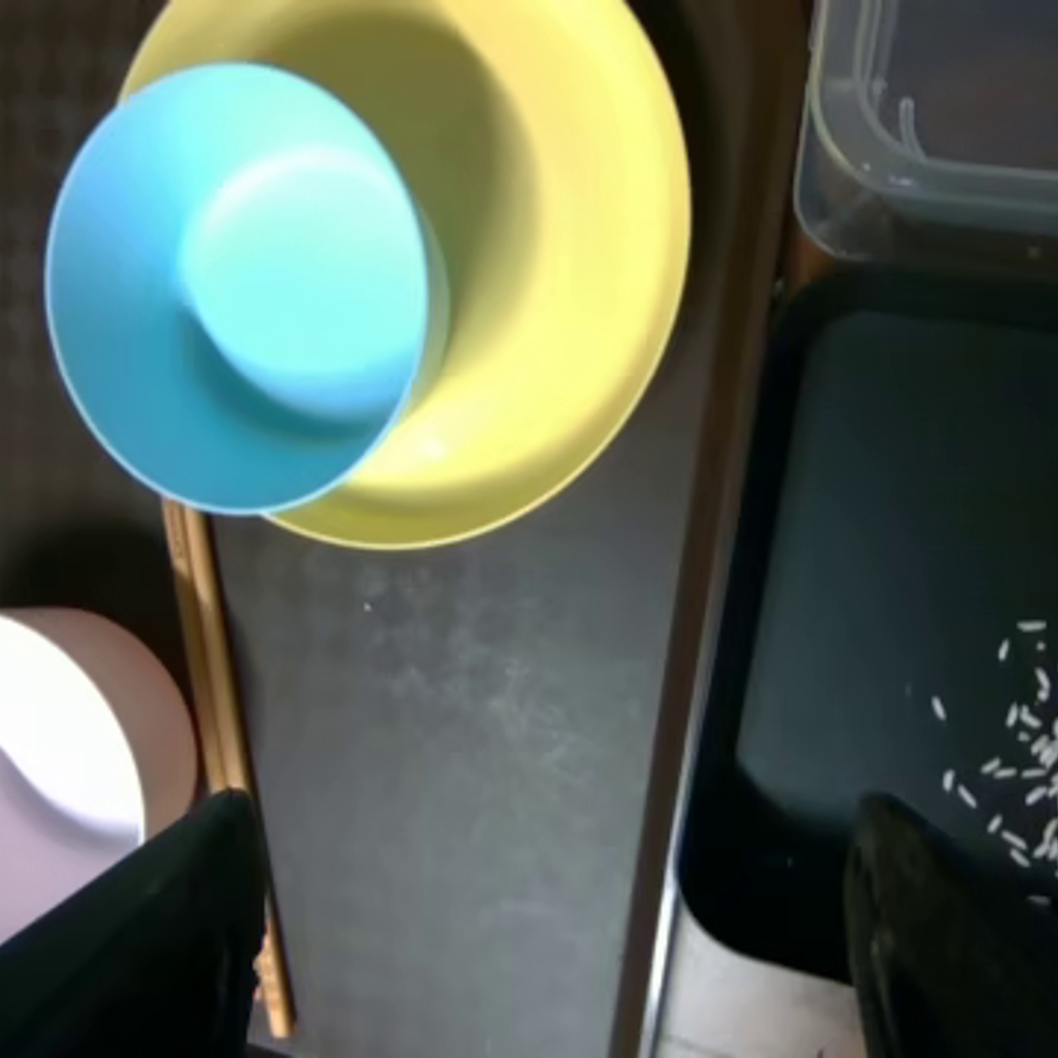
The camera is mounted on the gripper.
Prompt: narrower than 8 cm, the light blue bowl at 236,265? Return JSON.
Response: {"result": false}

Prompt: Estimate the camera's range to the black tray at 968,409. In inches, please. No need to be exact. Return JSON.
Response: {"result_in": 10}

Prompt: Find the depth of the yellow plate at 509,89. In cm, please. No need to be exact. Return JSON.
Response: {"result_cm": 27}

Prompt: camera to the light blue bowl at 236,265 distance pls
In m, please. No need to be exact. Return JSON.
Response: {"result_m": 0.31}

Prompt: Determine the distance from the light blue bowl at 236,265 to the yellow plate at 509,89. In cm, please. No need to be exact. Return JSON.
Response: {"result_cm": 10}

